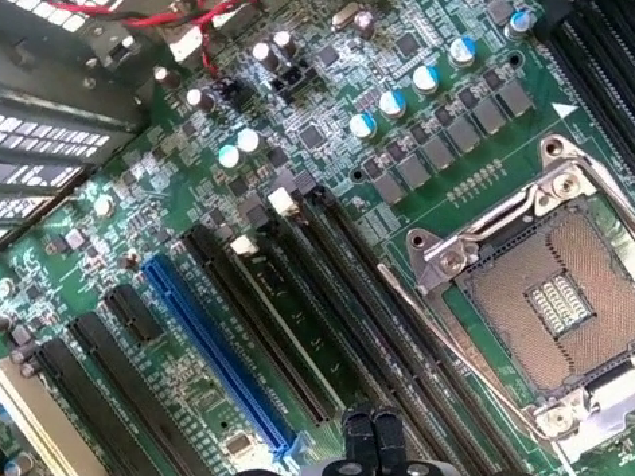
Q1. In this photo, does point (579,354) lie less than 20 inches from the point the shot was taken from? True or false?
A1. true

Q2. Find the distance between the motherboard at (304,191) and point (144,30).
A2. Just about 3.0 inches.

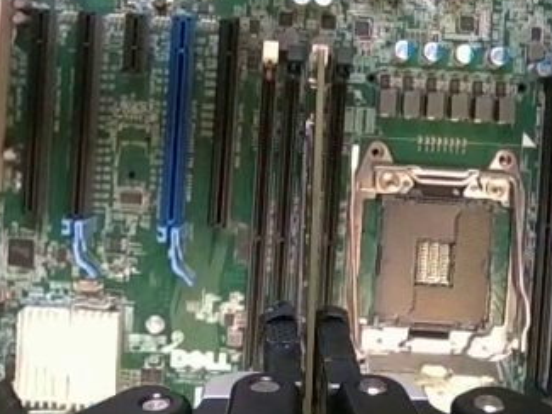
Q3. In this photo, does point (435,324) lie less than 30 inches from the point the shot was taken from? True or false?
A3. true

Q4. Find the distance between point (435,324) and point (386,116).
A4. Just about 3.7 inches.

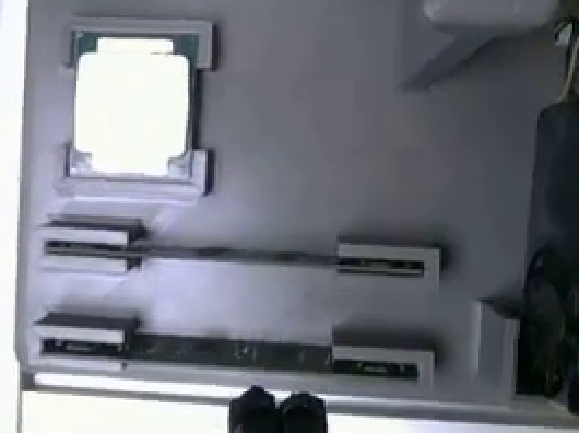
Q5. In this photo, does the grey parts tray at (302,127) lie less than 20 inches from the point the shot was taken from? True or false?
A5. true

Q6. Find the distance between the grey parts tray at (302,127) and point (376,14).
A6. Just about 2.0 inches.

